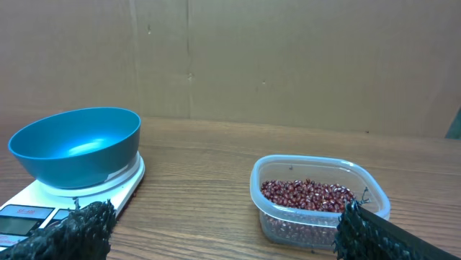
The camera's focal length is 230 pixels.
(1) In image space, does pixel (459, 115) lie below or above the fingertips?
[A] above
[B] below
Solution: [A] above
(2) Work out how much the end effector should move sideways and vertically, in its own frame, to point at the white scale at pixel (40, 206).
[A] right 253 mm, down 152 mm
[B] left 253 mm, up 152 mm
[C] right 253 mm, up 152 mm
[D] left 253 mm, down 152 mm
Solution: [D] left 253 mm, down 152 mm
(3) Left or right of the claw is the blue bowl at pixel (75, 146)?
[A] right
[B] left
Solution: [B] left
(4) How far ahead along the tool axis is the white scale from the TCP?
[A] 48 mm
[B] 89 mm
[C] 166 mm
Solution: [C] 166 mm
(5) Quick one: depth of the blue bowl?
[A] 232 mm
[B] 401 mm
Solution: [B] 401 mm
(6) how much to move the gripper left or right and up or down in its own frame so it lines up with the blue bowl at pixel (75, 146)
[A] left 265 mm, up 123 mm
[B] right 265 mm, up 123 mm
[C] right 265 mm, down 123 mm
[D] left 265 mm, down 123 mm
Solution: [D] left 265 mm, down 123 mm
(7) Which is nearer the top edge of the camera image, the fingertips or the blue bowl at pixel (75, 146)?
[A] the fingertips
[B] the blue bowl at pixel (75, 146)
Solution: [B] the blue bowl at pixel (75, 146)
